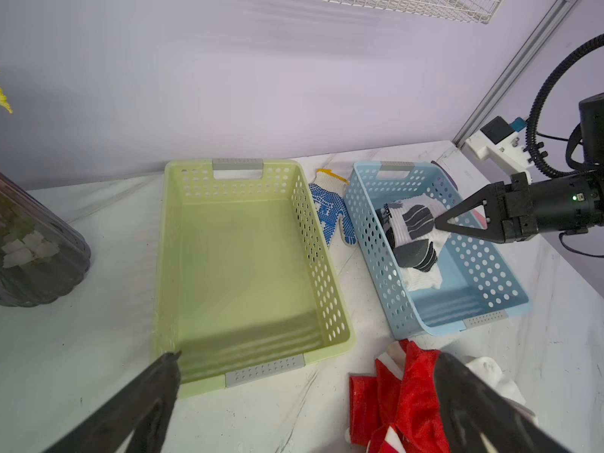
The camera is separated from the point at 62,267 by 31 centimetres.
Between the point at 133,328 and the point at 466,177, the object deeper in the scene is the point at 466,177.
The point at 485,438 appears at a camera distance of 7 centimetres.
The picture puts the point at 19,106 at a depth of 35 centimetres.
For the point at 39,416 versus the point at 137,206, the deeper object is the point at 137,206.
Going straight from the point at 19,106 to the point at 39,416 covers 36 centimetres.
